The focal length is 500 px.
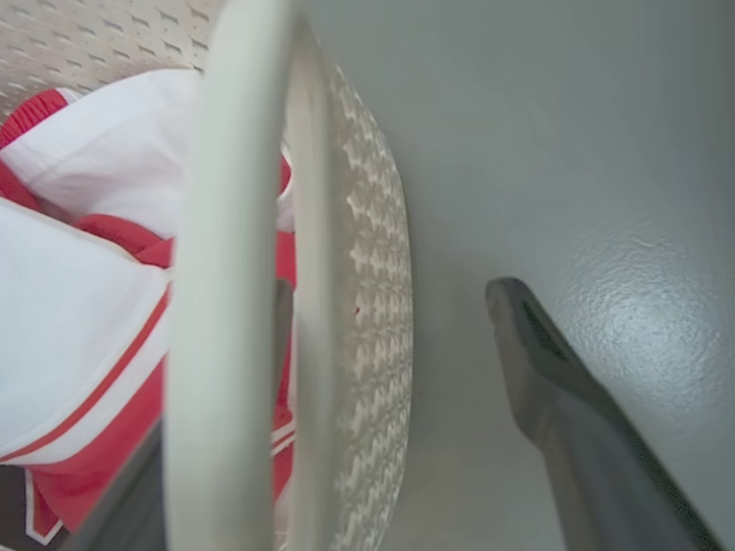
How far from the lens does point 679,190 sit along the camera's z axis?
17.8 centimetres

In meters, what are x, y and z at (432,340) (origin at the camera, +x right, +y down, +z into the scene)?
(0.026, 0.026, 0.203)

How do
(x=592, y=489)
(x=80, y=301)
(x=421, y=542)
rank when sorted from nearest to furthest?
(x=592, y=489) < (x=80, y=301) < (x=421, y=542)

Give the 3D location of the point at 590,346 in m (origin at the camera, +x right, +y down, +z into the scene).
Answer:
(0.082, 0.026, 0.185)

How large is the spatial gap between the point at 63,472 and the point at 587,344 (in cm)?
19.3

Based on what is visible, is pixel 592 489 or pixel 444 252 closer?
pixel 592 489

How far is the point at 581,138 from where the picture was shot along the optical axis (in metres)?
0.19

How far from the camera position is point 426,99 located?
8.28 inches

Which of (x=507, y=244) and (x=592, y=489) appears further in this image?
(x=507, y=244)

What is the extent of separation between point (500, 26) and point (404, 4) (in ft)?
0.15

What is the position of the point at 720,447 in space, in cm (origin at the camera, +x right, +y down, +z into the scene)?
(12.1, 5.9, 16.9)

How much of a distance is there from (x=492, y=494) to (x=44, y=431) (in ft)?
0.53

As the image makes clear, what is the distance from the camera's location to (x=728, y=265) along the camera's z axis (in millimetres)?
171

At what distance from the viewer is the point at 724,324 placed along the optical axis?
171mm

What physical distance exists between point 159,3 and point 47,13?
3.8 cm

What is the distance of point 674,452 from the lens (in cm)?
17.4

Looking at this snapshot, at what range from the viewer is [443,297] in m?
0.20

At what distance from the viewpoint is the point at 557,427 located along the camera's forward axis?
7.7 cm

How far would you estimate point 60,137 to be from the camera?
0.560ft

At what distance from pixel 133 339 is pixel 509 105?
166 millimetres

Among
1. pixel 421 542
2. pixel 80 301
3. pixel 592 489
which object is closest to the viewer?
pixel 592 489

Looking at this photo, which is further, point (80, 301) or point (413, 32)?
point (413, 32)

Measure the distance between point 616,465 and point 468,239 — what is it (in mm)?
140
